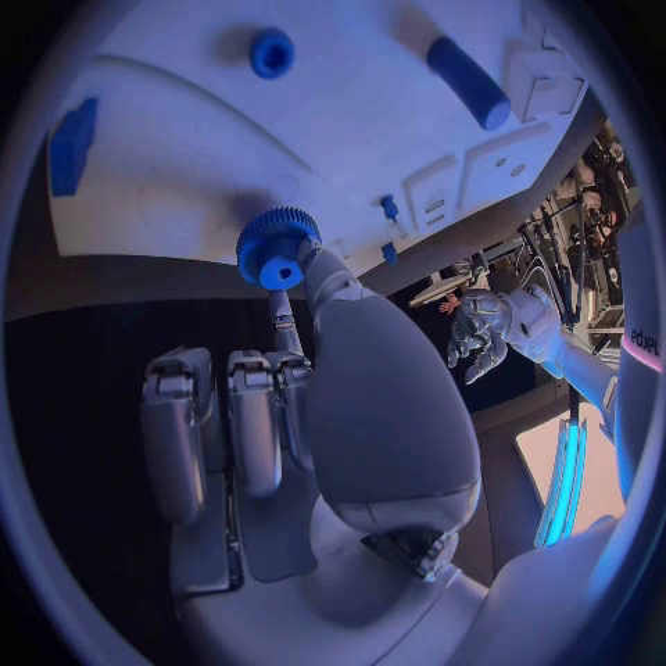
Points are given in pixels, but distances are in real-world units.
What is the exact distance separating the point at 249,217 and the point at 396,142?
0.373ft

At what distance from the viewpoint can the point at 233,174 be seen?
0.280 ft

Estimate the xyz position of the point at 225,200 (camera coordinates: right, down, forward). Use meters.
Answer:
(-0.066, -0.069, 0.099)

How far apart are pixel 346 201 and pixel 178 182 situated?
0.13 m

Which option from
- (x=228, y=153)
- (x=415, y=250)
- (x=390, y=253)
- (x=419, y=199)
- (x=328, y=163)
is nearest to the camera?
(x=228, y=153)

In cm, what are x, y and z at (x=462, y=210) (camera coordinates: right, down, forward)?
(19.1, -13.9, 20.2)

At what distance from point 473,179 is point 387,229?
0.378 ft

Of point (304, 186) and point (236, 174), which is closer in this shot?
point (236, 174)

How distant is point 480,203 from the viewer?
191mm

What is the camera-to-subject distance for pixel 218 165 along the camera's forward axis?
0.08 metres

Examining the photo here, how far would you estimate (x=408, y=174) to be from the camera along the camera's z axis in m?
0.13

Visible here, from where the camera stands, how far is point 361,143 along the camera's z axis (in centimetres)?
9.4

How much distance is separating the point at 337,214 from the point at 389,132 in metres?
0.08

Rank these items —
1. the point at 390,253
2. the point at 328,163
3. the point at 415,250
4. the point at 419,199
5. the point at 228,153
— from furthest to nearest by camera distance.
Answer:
1. the point at 415,250
2. the point at 390,253
3. the point at 419,199
4. the point at 328,163
5. the point at 228,153

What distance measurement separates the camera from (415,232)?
0.808ft

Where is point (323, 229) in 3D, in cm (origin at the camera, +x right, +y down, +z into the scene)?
(-0.3, -8.2, 17.5)

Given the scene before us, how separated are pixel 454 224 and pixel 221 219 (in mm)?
342

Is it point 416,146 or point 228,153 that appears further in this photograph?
point 416,146

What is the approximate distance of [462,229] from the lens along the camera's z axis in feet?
0.95

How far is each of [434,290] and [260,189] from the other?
5.483 ft

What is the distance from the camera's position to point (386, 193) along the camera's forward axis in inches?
5.91

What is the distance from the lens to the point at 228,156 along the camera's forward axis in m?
0.07
